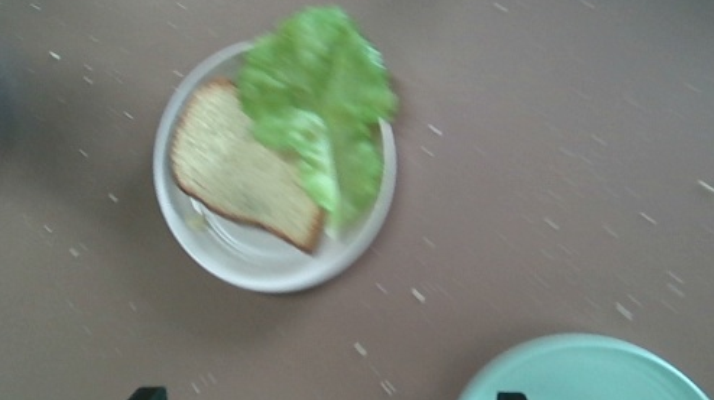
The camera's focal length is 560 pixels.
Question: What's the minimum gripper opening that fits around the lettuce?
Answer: 0.137 meters.

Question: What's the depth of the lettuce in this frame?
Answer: 0.420 meters.

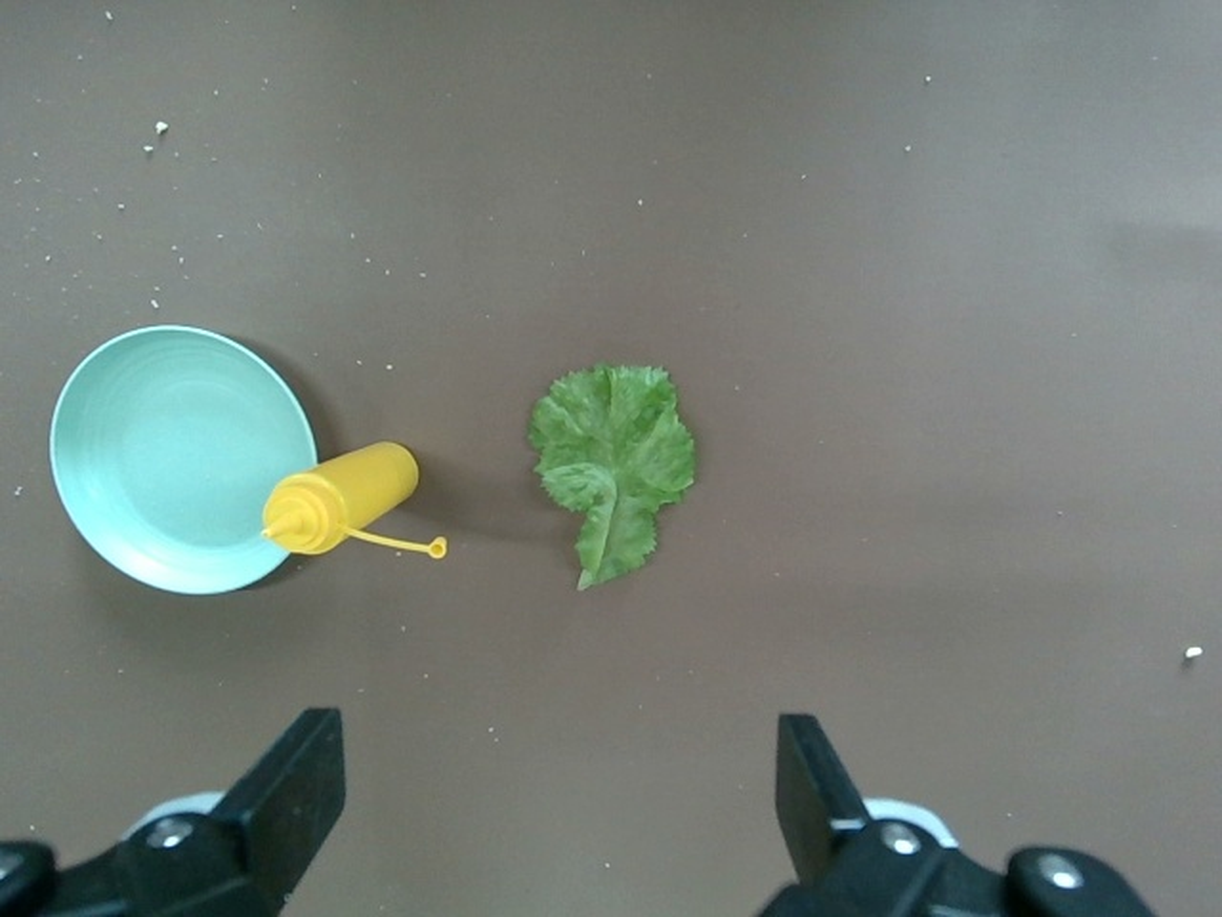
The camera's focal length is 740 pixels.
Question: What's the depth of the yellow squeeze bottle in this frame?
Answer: 0.407 meters.

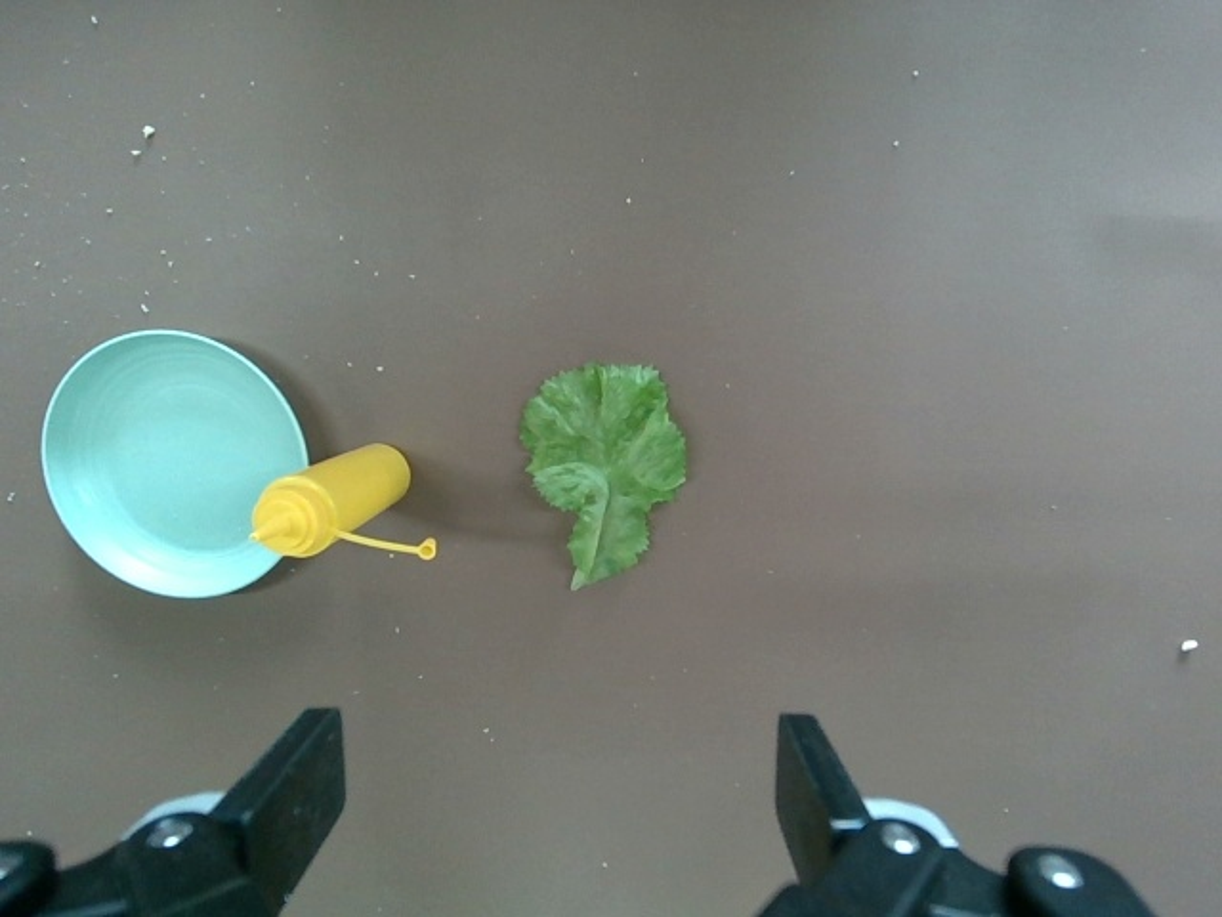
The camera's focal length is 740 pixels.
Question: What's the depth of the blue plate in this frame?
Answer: 0.551 meters.

